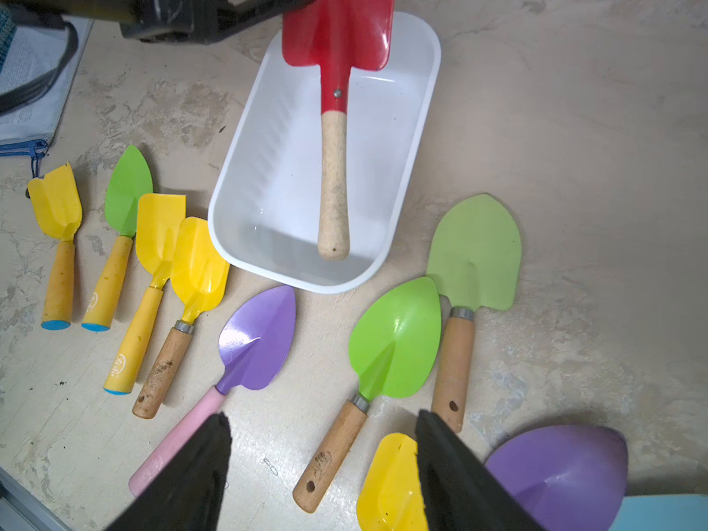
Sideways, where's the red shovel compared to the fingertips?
That's 0.3 in to the right.
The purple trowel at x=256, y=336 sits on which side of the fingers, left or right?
Left, that's it.
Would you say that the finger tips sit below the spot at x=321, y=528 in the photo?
No.
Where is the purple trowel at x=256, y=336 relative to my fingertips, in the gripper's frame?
In the end effector's own frame, reaching the purple trowel at x=256, y=336 takes a move of 2.6 in to the left, 4.3 in down and 6.9 in forward.
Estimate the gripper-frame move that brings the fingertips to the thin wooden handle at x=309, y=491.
Go 0.4 in to the left, 6.5 in down and 2.8 in forward.
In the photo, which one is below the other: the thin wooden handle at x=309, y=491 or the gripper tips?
The thin wooden handle at x=309, y=491 appears below the gripper tips in the photo.
